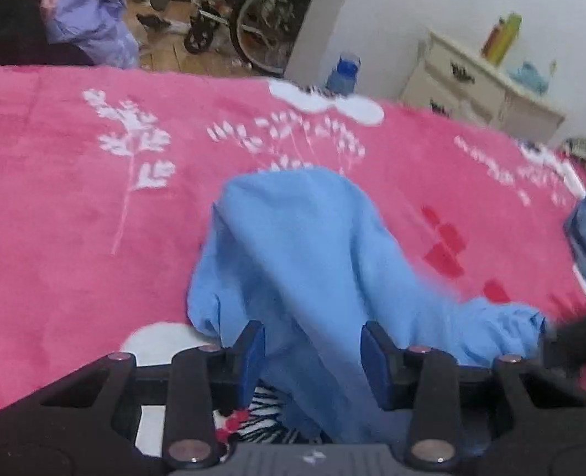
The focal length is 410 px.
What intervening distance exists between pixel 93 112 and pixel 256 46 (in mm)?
1703

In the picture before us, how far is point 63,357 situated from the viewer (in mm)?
214

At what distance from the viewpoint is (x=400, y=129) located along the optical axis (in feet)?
1.990

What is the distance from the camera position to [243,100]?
0.508 meters

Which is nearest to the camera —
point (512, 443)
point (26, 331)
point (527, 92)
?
point (512, 443)

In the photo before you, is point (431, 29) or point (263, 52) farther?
point (263, 52)

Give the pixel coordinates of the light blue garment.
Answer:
(309, 254)

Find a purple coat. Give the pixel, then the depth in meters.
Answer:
(88, 5), 0.644 meters

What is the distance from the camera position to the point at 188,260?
11.98 inches

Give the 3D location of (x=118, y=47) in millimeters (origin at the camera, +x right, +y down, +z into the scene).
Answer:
(-371, -398, 746)

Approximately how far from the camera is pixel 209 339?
261mm

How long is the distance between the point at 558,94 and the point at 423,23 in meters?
0.620

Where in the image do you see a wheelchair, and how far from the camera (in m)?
[263, 16], 1.781 m

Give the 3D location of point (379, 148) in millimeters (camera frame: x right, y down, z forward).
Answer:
(115, -120, 535)

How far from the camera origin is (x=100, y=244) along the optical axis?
0.285 meters

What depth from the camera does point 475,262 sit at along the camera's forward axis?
1.396ft

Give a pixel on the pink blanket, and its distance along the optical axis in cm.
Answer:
[32, 198], 28.7 cm

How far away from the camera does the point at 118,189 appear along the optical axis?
12.96 inches

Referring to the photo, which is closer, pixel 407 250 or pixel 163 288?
pixel 163 288

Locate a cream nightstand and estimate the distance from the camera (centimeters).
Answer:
(480,87), 131.6 centimeters

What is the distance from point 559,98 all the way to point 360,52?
2.727ft

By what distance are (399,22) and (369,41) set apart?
0.150 metres
